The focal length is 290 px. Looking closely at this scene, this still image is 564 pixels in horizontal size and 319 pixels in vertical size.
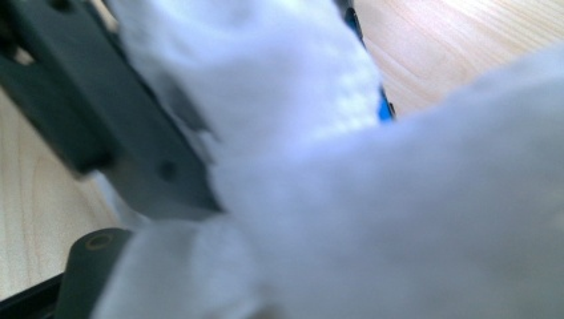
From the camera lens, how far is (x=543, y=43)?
15.0cm

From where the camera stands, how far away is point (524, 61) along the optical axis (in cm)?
13.6

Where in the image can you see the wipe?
[319, 165]

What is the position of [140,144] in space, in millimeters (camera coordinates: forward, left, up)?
(37, 18, 2)

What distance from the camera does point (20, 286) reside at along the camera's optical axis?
0.308 ft

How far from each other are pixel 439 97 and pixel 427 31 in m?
0.048

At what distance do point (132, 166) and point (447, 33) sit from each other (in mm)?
174

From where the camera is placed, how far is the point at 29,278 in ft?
0.312

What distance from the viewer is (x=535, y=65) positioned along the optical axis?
0.430 ft

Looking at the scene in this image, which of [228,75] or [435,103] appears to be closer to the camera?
[228,75]

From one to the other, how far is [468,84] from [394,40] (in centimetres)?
4.4

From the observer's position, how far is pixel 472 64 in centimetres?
14.3

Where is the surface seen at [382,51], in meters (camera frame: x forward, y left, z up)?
(0.149, -0.052, 0.056)

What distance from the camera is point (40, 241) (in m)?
0.101

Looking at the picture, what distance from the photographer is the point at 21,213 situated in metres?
0.107

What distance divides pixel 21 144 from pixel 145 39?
123 millimetres

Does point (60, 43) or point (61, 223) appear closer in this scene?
point (60, 43)

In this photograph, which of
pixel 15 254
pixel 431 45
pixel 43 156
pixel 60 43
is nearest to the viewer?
pixel 60 43
